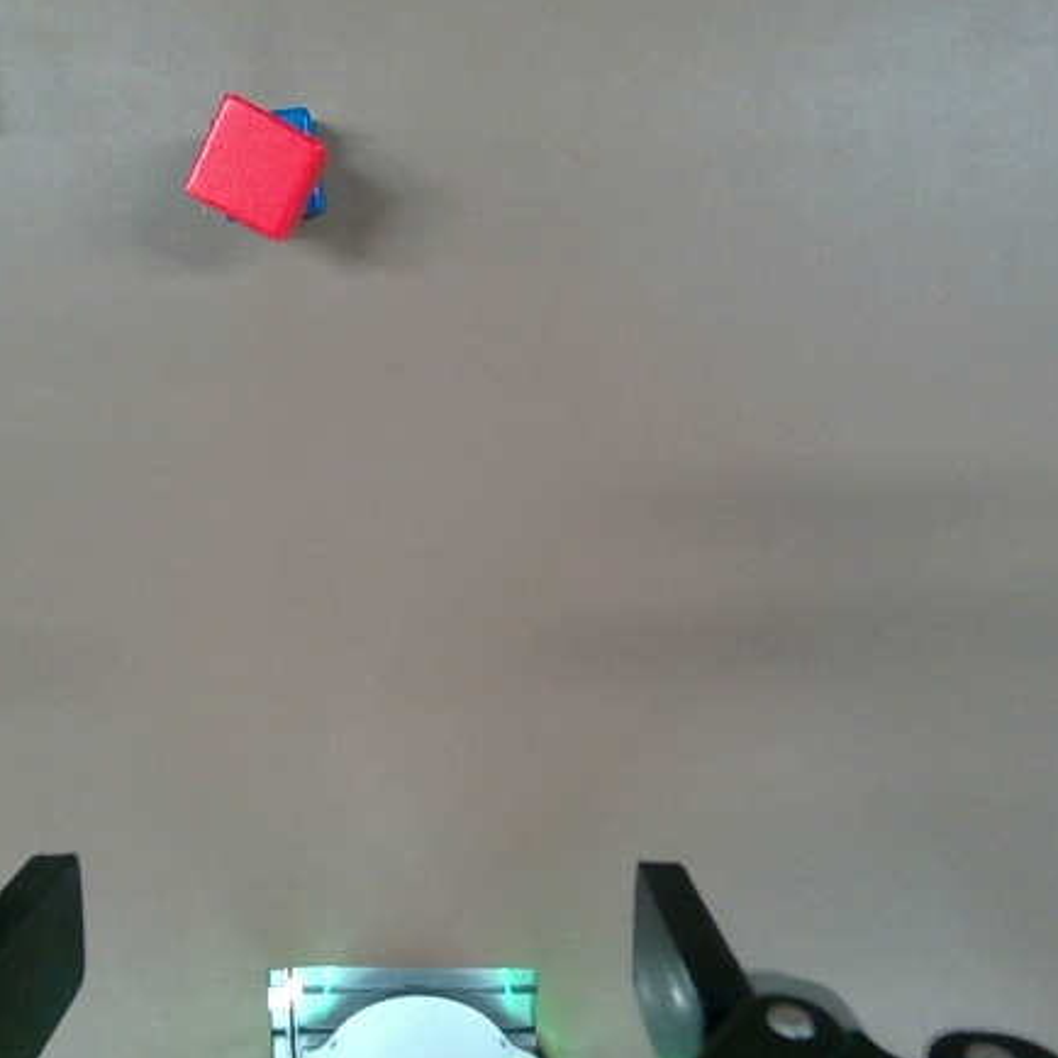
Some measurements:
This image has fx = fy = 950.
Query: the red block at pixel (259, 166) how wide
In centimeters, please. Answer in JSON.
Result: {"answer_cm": 5}
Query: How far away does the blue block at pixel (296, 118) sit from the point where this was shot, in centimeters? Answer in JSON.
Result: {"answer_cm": 47}
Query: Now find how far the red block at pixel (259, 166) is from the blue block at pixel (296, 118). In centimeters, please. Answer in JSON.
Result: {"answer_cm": 6}
